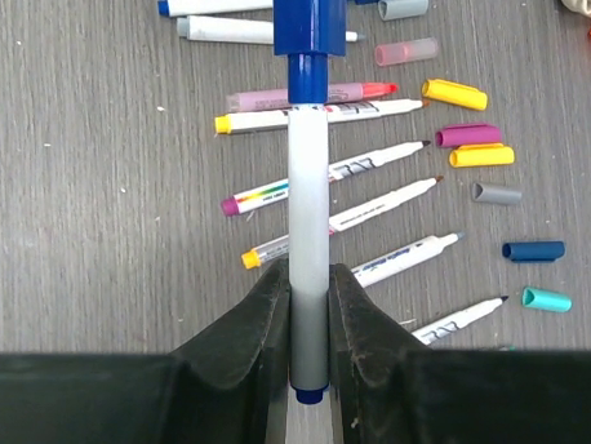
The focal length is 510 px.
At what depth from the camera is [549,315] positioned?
0.34 metres

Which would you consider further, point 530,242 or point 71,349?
point 530,242

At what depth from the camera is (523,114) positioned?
0.34m

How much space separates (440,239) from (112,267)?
192mm

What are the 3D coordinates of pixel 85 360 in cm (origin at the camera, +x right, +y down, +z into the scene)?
(-1.4, 0.9, 3.5)

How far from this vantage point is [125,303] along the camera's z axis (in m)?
0.27

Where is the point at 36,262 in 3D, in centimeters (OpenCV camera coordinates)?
(-13.3, 2.1, 26.5)

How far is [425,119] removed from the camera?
320 millimetres

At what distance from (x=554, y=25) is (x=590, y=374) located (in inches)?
15.20

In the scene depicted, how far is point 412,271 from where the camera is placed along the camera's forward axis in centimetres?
31.3

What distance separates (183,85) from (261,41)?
0.171ft

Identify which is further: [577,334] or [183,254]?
[577,334]

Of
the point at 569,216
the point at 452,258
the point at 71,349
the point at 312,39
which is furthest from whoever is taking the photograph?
the point at 569,216

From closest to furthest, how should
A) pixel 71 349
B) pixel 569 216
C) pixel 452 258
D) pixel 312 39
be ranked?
pixel 312 39
pixel 71 349
pixel 452 258
pixel 569 216

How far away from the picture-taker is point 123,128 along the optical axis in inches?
10.94

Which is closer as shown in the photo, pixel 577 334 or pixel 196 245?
pixel 196 245

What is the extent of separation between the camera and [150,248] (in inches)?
10.96

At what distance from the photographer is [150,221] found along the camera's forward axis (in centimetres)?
27.9

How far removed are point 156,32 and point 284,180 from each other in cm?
10.9

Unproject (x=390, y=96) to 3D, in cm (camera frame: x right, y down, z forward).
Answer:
(6.0, -7.9, 31.5)

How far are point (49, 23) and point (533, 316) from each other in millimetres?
341

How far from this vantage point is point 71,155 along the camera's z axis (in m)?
0.27

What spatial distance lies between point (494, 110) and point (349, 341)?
29.3cm
